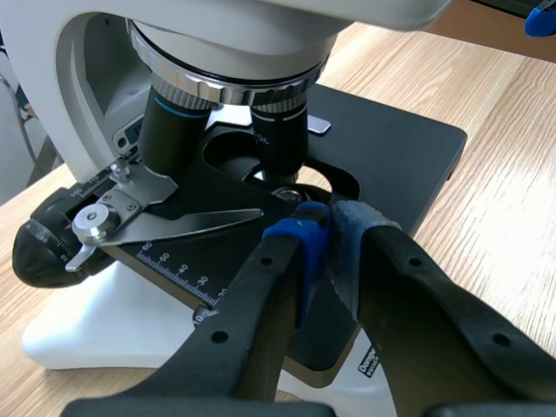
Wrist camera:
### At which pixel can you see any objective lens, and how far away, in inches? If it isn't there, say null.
(278, 142), 6.0 inches

